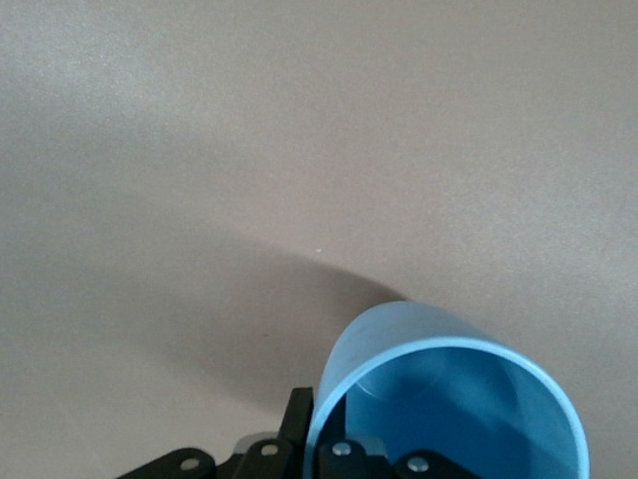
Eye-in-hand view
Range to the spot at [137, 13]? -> 201 mm.
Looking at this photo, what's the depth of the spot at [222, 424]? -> 216 mm.
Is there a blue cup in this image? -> Yes.
